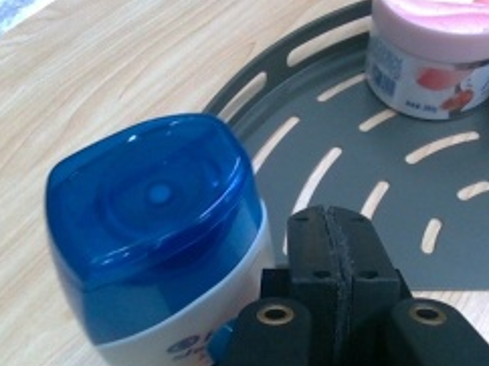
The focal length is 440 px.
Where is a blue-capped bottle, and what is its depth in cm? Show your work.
Pixel: (154, 225)
Endpoints: (64, 281), (264, 217)
Size in pixels = √((264 - 64)² + (281 - 217)²) = 210 px
Actual size ≈ 4.5 cm
Distance = focal length · actual size / size in pixels = 440 · 4.5 / 210 = 9.4 cm
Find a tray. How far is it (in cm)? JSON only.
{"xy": [473, 241], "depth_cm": 25.8}
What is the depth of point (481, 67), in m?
0.26
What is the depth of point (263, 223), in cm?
10.1
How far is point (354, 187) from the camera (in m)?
0.28
